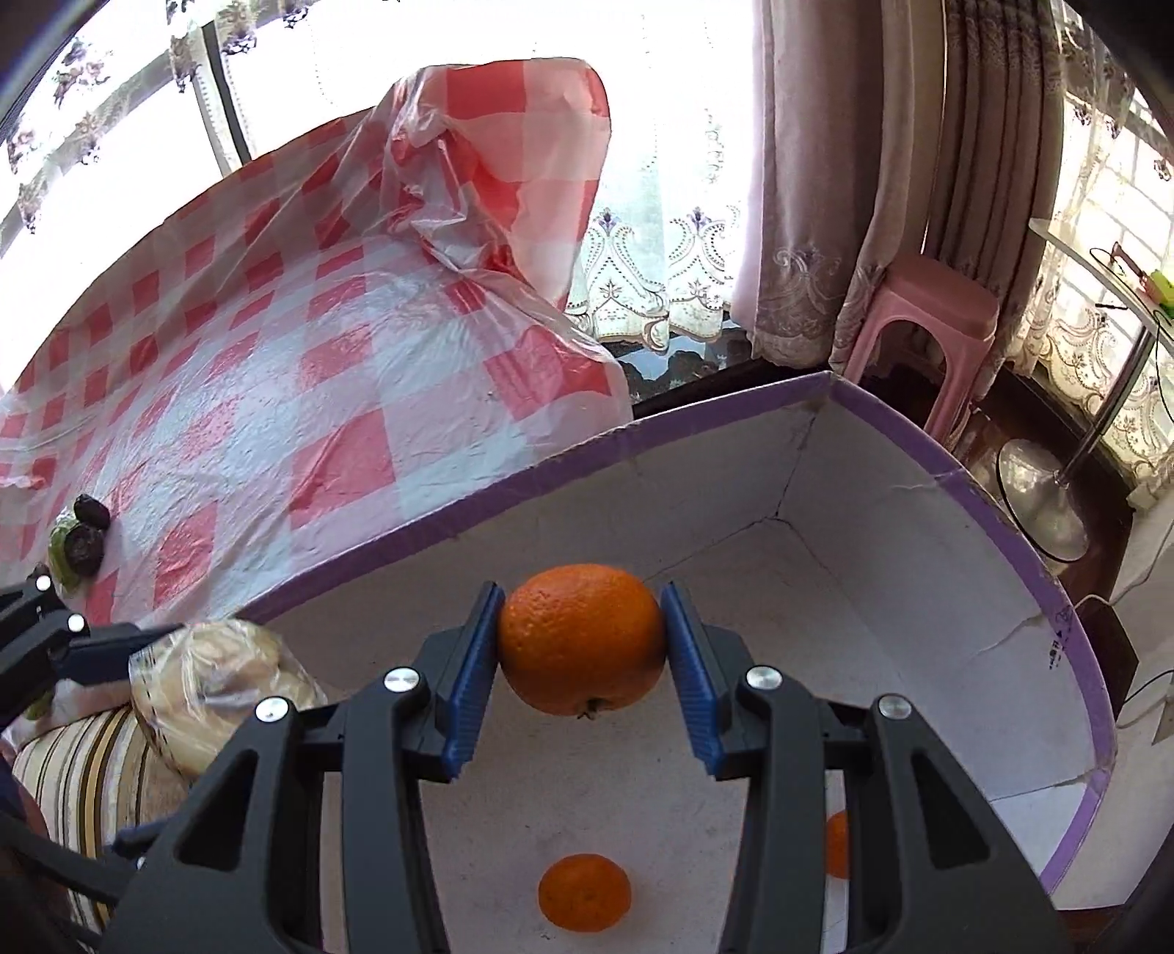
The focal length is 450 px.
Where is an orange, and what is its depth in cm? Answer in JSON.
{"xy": [580, 634], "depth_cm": 9.7}
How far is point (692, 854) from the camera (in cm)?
15.9
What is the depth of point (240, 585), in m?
0.155
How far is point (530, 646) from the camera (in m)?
0.098
